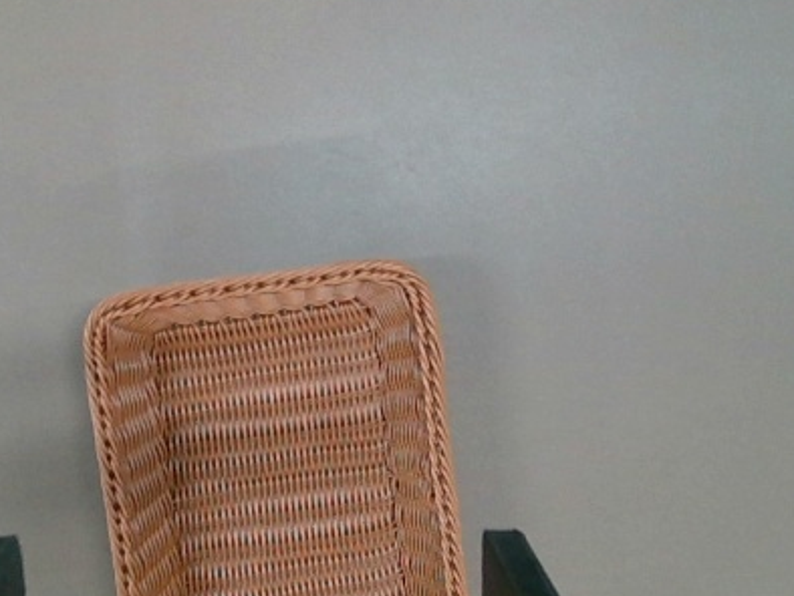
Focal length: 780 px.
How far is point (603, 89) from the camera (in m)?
0.590
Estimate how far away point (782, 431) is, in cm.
60.3
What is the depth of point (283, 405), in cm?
59.8
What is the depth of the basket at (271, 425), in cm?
54.5
